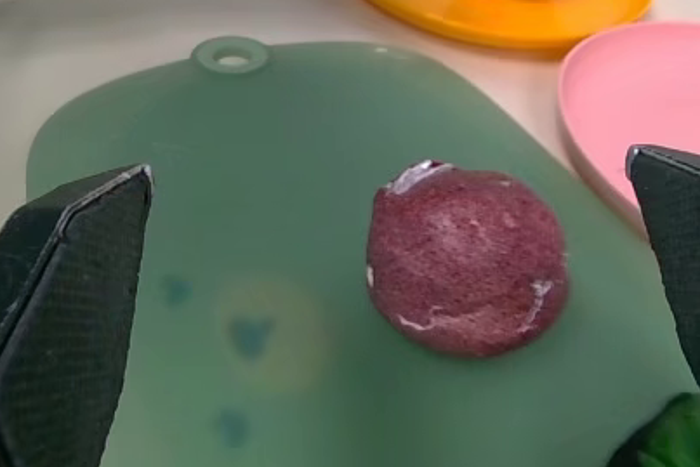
Which direction, right or left, would you tug the dark red ball to get it nearer the middle of the image? -> Left.
Scanning the photo from its left edge to its right, does the centre come before or after the dark red ball? -> Before.
